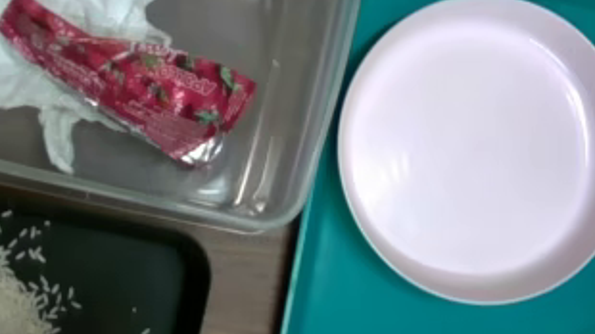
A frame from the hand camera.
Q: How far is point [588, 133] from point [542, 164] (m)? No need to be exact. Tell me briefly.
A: The direct distance between point [588, 133] and point [542, 164] works out to 0.03 m.
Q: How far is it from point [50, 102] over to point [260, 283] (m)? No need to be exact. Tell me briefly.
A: Point [260, 283] lies at a distance from point [50, 102] of about 0.16 m.
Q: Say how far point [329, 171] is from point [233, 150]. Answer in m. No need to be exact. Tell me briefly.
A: The distance from point [329, 171] to point [233, 150] is 0.06 m.
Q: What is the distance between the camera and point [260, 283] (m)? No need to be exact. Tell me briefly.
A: The estimated depth of point [260, 283] from the camera is 0.38 m.
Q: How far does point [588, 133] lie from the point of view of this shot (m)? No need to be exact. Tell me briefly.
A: From the viewpoint of this photo, point [588, 133] is 0.44 m away.
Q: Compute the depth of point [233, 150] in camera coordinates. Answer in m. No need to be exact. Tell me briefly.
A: From the viewpoint of this photo, point [233, 150] is 0.38 m away.
